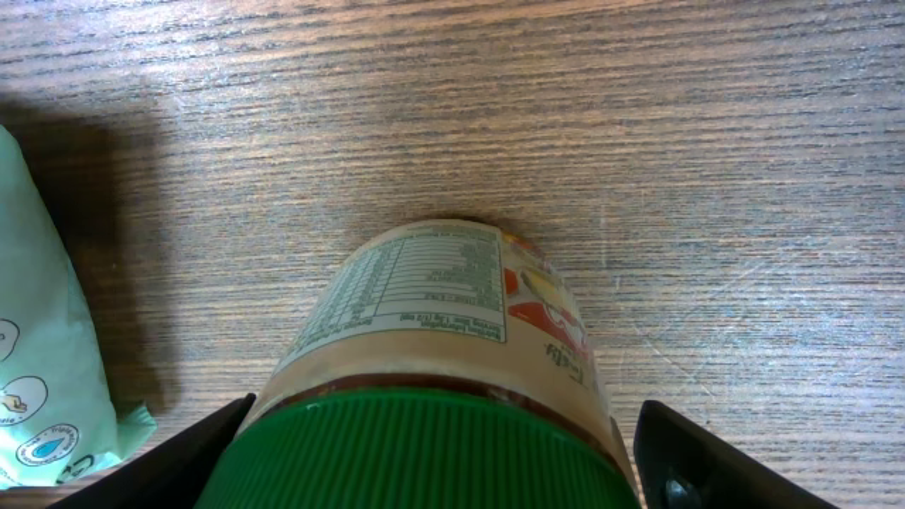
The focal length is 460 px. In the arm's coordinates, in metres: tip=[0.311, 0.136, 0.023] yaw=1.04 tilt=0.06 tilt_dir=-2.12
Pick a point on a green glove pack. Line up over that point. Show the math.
Green glove pack: pixel (64, 439)
Where the gripper would land: (455, 326)
Gap right in the picture ≈ -0.102 m
Gap up in the picture ≈ -0.023 m
Picture right, in the arm's axes = (cos(yaw), sin(yaw)) = (cos(1.04), sin(1.04)) = (0.506, 0.862)
Picture up, in the arm's axes = (-sin(yaw), cos(yaw)) = (-0.862, 0.506)
Move = gap right * picture right + gap up * picture up = -0.102 * (0.506, 0.862) + (-0.023) * (-0.862, 0.506) = (-0.032, -0.100) m
New position = tip + move = (0.311, 0.136) + (-0.032, -0.100) = (0.279, 0.036) m
Distance to move = sqrt((-0.032)^2 + (-0.100)^2) = 0.105 m
Lined up before the move (within 0.02 m)? 0.105 >= 0.02, so no
